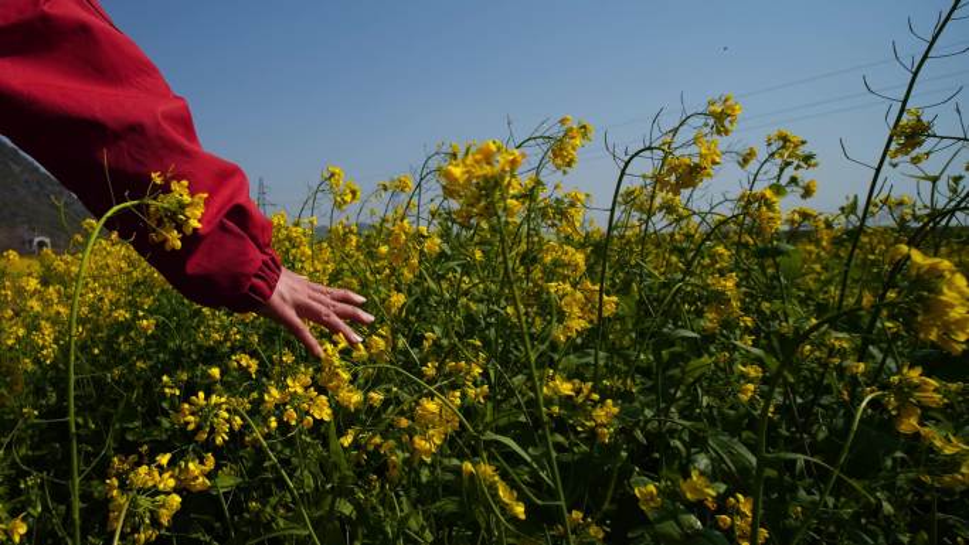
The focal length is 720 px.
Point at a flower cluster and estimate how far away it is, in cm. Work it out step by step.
Location: (483, 180)
Opposite edges: (442, 188), (517, 171)
Size in the image = sqrt((517 - 442)^2 + (188 - 171)^2) = 77 px
Real size: about 6.2 cm
Depth = focal length * real size / size in the image = 720 * 6.2 / 77 = 58.0 cm
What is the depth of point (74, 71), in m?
0.765
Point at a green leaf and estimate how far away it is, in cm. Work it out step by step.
Location: (519, 452)
Opposite edges: (485, 432), (554, 484)
Size in the image = sqrt((554 - 485)^2 + (484 - 432)^2) = 86 px
Real size: about 9.0 cm
Depth = focal length * real size / size in the image = 720 * 9.0 / 86 = 75.3 cm
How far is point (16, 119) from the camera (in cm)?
72.4
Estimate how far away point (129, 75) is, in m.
0.792
